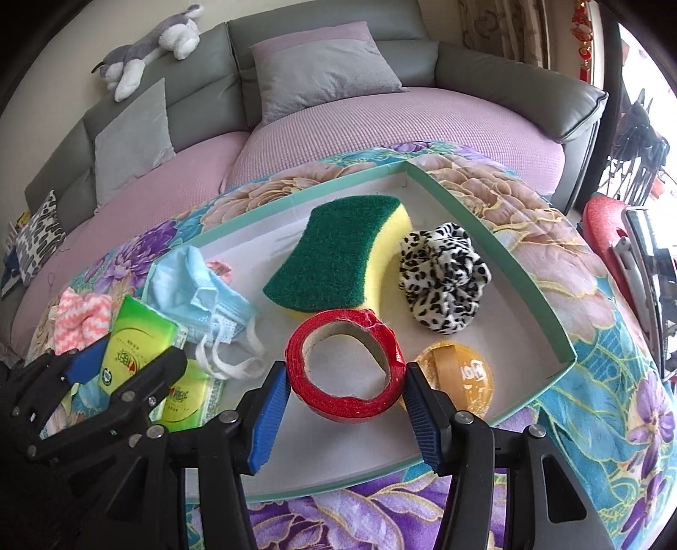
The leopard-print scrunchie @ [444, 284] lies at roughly 139 millimeters from the camera.
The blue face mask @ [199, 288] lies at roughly 141 millimeters from the camera.
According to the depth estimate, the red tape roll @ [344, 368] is 156 millimeters from the camera.
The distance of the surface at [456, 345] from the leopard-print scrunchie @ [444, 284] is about 35 millimeters.
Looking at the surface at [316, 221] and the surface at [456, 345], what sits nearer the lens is the surface at [456, 345].
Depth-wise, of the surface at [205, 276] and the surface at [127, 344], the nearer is the surface at [127, 344].
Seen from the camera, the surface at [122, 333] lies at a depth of 109 millimeters.
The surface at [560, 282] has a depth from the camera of 141 millimeters.
